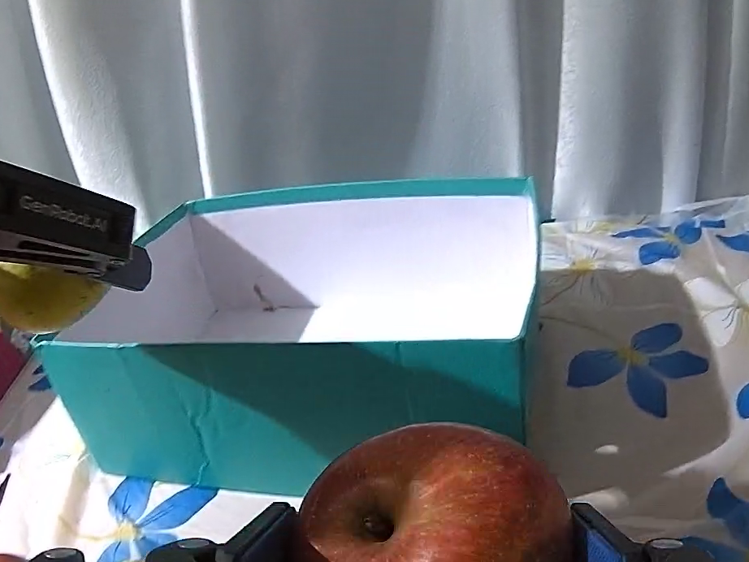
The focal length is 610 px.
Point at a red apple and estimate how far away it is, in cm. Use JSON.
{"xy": [430, 551], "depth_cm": 10.9}
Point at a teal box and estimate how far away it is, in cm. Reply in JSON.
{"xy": [304, 323], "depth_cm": 49.1}
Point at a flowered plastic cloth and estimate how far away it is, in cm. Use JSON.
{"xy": [746, 389], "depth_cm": 36.8}
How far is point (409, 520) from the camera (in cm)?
11.6
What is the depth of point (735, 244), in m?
0.530
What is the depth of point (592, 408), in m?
0.374
